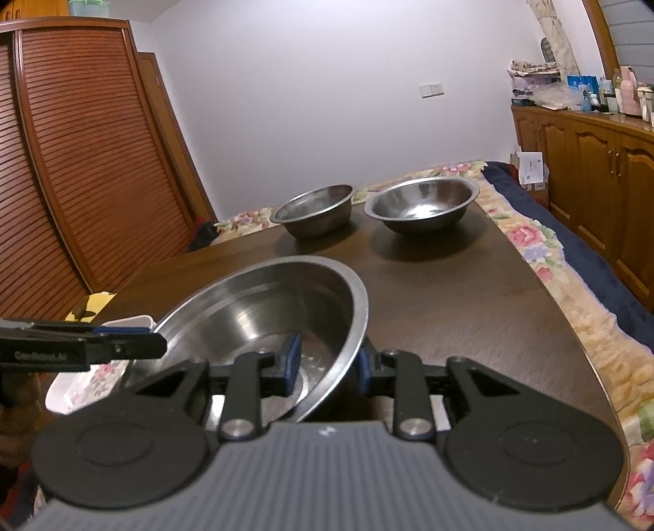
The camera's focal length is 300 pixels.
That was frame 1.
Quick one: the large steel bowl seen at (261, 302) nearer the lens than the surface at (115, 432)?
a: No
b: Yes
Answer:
a
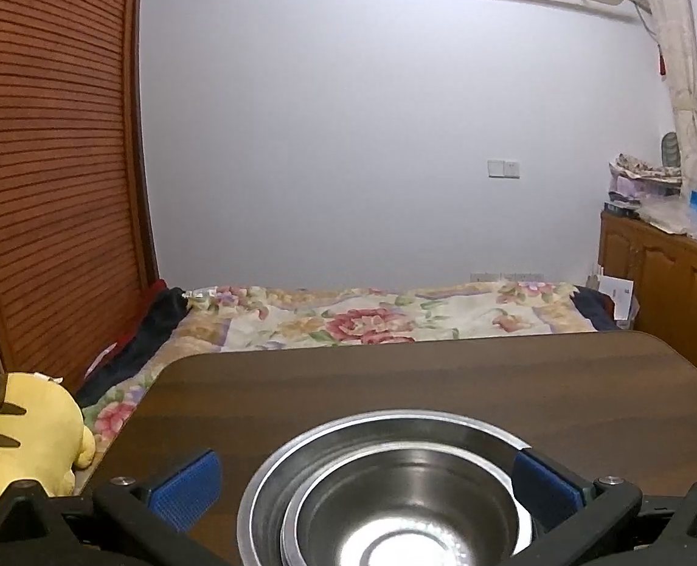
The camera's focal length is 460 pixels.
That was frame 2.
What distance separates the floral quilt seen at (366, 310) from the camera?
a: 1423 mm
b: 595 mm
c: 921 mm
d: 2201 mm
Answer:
a
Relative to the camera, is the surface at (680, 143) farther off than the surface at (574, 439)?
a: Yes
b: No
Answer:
a
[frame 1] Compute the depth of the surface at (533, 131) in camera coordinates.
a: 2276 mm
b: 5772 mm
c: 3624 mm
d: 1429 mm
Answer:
d
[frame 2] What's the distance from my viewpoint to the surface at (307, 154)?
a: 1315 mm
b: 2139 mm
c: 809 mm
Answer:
b
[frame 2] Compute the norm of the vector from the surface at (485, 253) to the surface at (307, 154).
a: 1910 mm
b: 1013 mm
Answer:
b
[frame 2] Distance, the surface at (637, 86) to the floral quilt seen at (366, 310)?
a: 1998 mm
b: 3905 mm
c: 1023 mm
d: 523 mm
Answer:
a
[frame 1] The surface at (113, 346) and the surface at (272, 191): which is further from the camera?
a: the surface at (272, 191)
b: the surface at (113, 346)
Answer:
a
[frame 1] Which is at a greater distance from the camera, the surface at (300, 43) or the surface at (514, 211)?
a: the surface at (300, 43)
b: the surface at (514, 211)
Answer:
a
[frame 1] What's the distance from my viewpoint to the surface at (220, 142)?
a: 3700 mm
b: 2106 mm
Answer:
b
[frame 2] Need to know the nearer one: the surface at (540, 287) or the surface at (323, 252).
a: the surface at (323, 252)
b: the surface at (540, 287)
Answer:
b
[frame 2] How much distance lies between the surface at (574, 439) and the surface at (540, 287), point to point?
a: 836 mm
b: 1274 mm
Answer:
b
